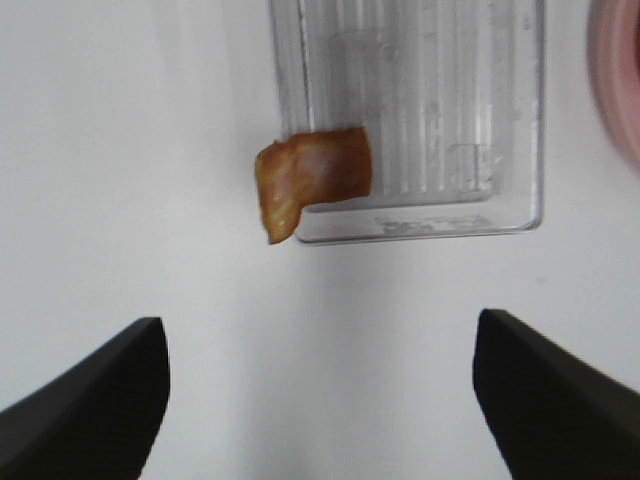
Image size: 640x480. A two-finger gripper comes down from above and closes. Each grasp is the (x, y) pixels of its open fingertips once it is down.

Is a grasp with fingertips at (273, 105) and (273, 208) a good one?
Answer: No

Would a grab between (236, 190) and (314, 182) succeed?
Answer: Yes

